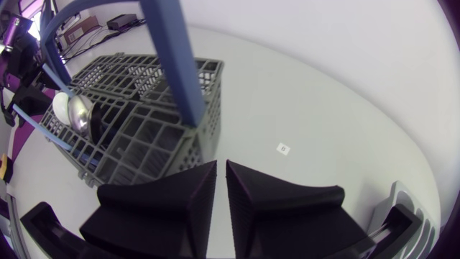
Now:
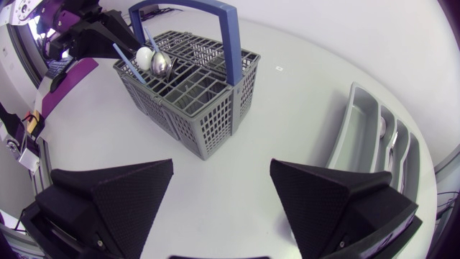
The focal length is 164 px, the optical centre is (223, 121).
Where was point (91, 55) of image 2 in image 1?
moved
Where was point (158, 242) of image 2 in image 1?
out of view
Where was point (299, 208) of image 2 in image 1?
on the gripper
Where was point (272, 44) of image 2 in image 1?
[274, 87]
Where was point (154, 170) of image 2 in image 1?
on the gripper
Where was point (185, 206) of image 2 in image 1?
out of view
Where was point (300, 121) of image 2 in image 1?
out of view
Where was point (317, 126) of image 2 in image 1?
out of view
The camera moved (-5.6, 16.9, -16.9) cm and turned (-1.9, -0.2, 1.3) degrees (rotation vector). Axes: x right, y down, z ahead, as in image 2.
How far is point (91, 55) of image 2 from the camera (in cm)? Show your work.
In image 1: it moved, so can't triangulate
Depth ≈ 14.5 cm
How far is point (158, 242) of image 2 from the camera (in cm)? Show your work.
In image 1: out of view, so can't triangulate
Depth ≈ 18.0 cm
